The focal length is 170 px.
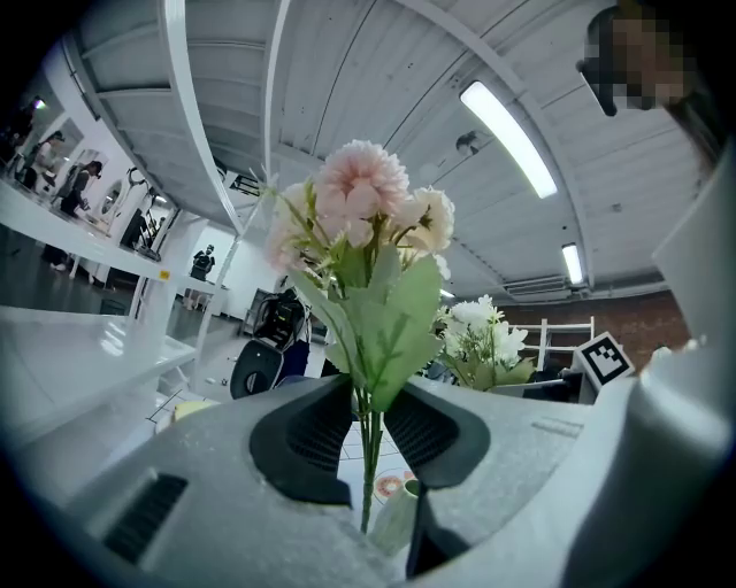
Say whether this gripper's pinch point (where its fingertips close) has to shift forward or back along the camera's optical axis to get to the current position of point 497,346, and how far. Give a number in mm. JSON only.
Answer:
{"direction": "forward", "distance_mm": 125}

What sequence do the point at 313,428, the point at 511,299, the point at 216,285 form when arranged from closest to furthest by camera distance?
the point at 313,428 → the point at 216,285 → the point at 511,299

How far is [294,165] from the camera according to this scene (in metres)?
1.83

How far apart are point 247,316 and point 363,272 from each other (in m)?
4.57

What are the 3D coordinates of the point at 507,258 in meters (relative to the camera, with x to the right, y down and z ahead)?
(2.618, -0.582, 2.723)

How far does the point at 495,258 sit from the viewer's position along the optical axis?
9.450ft

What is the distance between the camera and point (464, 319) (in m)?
0.27

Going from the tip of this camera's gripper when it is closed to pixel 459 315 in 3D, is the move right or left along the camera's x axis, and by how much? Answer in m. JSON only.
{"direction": "right", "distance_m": 0.143}

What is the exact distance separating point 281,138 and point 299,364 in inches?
100.14

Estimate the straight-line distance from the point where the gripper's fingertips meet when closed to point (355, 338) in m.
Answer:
0.03

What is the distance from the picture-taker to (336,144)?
1.65 m

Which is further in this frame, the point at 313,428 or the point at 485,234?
the point at 485,234

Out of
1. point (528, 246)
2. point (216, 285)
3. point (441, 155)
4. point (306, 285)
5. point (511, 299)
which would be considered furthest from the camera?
point (511, 299)

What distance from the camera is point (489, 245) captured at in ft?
8.47

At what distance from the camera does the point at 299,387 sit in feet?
0.27

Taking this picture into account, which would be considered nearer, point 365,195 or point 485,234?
point 365,195

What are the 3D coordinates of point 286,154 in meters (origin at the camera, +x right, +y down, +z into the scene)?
(-1.010, -1.690, 1.718)

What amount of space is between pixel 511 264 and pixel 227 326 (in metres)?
6.30

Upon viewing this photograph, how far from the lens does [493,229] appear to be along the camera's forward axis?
2.22 meters

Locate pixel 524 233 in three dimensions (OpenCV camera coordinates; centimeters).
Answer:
(235.3, -84.6, 201.5)

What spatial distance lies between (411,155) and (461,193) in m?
0.80

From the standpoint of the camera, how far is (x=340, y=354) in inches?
3.99

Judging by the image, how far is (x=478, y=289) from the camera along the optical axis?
3890mm

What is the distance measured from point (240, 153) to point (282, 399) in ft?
4.68

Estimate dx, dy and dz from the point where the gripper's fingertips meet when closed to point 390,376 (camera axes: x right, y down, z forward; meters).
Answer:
(0.004, -0.005, -0.019)

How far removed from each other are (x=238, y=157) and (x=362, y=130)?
4.178 feet

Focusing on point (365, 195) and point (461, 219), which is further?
point (461, 219)
